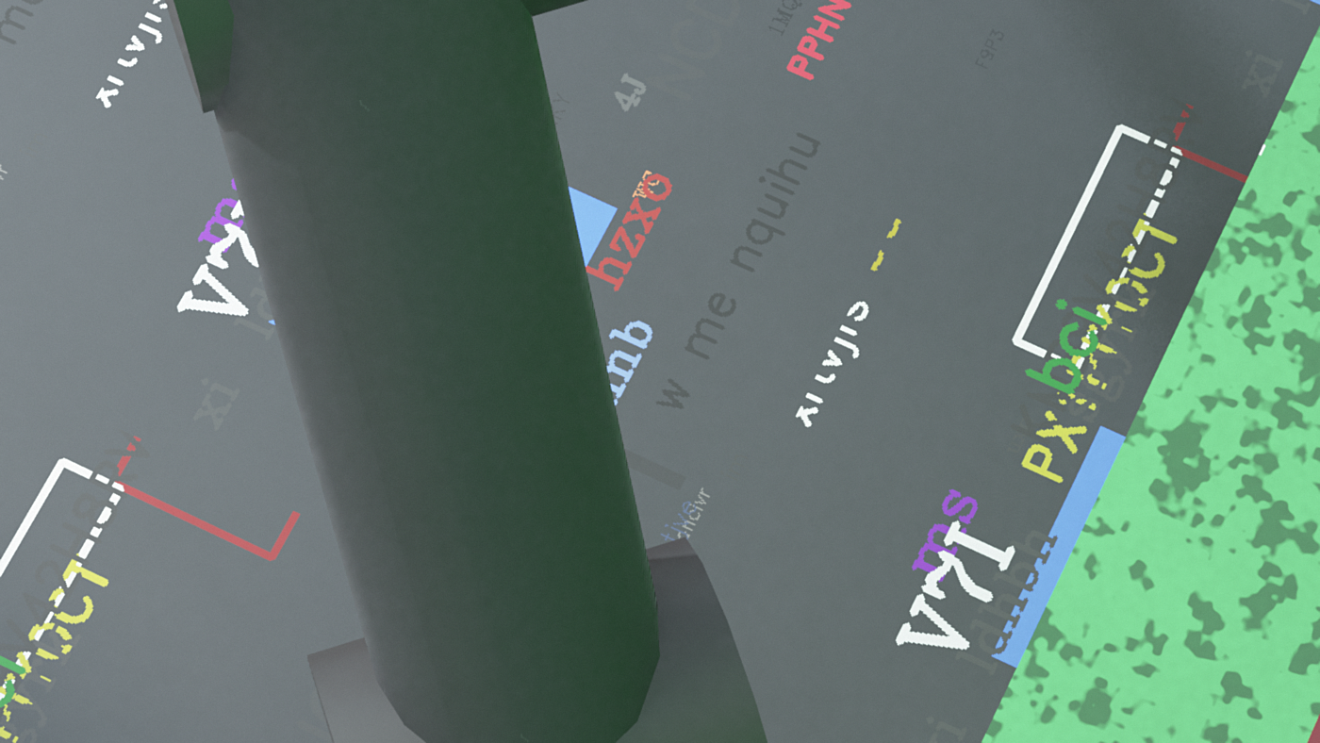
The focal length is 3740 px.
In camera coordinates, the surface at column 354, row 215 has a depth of 487 millimetres.
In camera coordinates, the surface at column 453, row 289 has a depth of 496 millimetres.
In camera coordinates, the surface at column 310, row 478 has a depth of 739 millimetres.
